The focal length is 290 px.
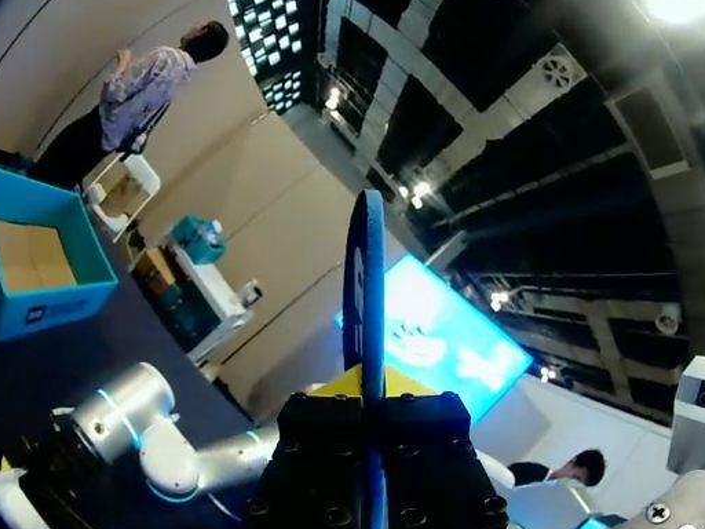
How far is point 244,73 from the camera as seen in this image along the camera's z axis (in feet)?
6.71

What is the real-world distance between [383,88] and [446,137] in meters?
1.66

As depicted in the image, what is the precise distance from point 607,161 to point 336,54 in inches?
221.05

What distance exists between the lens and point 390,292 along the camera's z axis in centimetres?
178.5

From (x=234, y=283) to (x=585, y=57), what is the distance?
15.084 ft

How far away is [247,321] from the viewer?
6.626 feet

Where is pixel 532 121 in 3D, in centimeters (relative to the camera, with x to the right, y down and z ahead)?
(258.9, -207.8, 328.5)

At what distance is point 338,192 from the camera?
2287 mm

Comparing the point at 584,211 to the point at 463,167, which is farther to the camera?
the point at 463,167

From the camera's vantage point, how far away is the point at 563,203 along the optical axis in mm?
3703

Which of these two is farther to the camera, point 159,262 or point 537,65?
point 537,65

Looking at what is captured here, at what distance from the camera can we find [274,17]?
395.7 centimetres

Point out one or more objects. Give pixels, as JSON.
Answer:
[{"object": "teal box", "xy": [36, 262]}, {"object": "insole", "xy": [372, 288]}]

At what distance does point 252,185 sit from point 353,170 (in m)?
4.94

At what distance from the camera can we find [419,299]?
1680mm

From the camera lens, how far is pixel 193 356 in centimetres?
160.8

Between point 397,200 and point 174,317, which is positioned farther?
point 397,200

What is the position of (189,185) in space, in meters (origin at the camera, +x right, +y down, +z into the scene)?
(-1.485, -0.690, 2.266)
